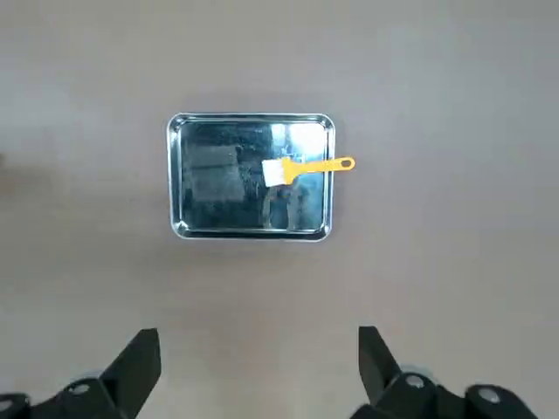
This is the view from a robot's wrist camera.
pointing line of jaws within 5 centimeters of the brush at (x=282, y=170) no
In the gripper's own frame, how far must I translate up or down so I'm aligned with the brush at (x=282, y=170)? up: 0.074 meters
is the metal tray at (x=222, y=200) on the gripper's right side no
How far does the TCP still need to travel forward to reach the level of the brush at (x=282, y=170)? 0.414 meters
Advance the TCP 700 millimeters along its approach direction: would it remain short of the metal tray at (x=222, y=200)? no
